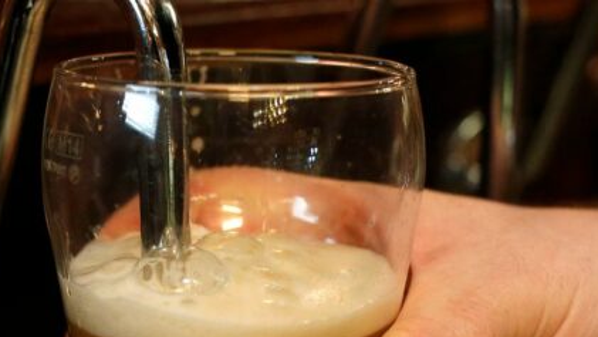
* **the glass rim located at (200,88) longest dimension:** 0.082 m
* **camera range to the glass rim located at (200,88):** 0.418 m
